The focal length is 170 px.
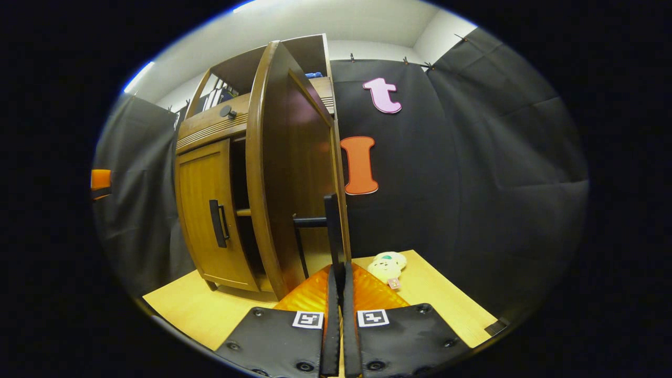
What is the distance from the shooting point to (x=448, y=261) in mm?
765

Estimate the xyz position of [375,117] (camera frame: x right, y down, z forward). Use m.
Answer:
(0.207, -0.471, 0.819)

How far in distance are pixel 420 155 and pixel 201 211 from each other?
3.286 ft

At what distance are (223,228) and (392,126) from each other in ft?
3.024

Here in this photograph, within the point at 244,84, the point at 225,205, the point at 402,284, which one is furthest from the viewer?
the point at 244,84

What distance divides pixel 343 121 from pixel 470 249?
1.060 m

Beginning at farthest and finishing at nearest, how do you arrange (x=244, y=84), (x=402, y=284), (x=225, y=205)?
(x=244, y=84) > (x=402, y=284) > (x=225, y=205)

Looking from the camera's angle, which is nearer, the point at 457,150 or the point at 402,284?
the point at 402,284

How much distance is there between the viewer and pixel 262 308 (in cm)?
6.1

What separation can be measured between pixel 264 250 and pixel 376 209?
0.770 meters

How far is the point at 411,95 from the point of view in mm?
799

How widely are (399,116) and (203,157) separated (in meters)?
0.940

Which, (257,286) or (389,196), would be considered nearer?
(257,286)

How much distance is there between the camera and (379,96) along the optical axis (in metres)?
0.806

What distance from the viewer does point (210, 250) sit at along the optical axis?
15.65 inches

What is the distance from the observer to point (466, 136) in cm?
67.1

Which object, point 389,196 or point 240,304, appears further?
point 389,196

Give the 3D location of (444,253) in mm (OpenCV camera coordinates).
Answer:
(625, 402, 777)

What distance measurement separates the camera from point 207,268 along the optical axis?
41.0 centimetres

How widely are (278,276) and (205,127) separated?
1.779ft

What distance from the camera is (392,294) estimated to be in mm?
82

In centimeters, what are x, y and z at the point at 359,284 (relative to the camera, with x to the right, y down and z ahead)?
(1.6, 7.2, 10.0)

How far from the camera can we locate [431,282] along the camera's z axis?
0.479 metres
